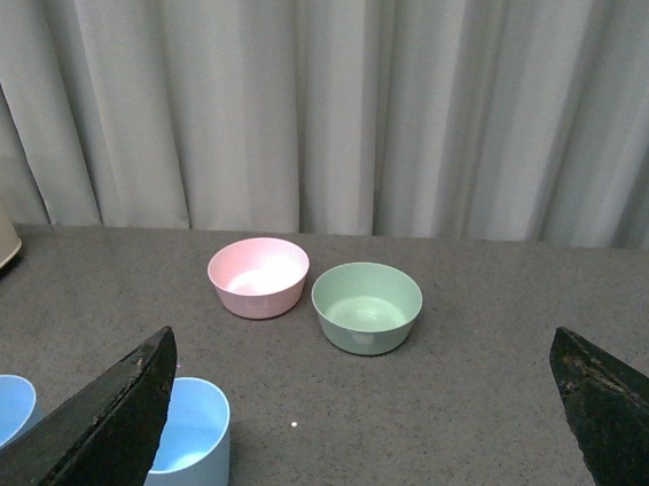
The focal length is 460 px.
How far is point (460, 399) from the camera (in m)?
0.43
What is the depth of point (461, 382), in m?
0.45
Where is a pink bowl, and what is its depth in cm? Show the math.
Location: (256, 274)
Edge pixels: (209, 277), (304, 277)
Span in pixels = 304 − 209 = 95 px
Physical span ≈ 11.5 cm
Depth = focal length × physical span / span in pixels = 460 × 11.5 / 95 = 55.7 cm
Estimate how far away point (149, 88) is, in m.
0.61
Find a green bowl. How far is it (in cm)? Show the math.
Location: (368, 303)
Edge pixels: (315, 308), (420, 308)
Span in pixels = 420 − 315 = 105 px
Physical span ≈ 11.4 cm
Depth = focal length × physical span / span in pixels = 460 × 11.4 / 105 = 49.9 cm
